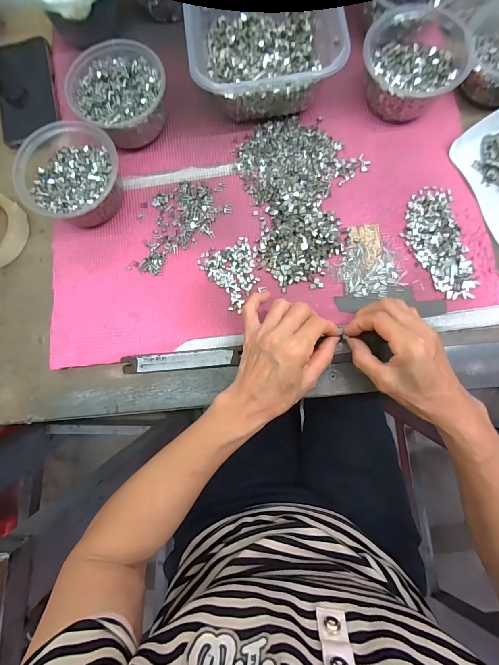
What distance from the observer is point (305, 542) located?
0.366 m

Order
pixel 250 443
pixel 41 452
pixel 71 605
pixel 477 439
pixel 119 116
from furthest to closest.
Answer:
pixel 41 452 > pixel 250 443 > pixel 119 116 > pixel 477 439 > pixel 71 605

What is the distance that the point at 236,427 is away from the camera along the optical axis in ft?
0.983

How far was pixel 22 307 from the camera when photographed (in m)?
0.402

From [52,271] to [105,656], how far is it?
377 millimetres

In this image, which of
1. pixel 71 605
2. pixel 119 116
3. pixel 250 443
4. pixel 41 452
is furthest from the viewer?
pixel 41 452

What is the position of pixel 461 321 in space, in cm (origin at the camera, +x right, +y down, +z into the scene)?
(23.9, -1.2, 36.0)

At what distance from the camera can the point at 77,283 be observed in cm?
39.3

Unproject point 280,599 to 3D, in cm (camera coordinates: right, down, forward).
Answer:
(2.5, 22.0, 26.4)

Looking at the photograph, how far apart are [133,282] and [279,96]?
10.94 inches

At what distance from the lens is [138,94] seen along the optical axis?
388 mm

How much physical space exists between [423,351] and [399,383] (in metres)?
0.038

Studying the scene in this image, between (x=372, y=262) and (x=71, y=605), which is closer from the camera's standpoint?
(x=71, y=605)

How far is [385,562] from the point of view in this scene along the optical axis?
388mm

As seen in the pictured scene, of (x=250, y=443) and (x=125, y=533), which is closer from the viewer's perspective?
(x=125, y=533)

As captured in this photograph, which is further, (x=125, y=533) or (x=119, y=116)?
(x=119, y=116)

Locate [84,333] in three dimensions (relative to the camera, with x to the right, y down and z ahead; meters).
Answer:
(-0.195, 0.001, 0.378)

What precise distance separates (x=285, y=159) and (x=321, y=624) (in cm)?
46.5

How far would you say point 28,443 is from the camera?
0.828m

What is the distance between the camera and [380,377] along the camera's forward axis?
0.308 metres

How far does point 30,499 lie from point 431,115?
1194 millimetres

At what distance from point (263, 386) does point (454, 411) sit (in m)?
0.171

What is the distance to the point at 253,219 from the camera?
39.3cm
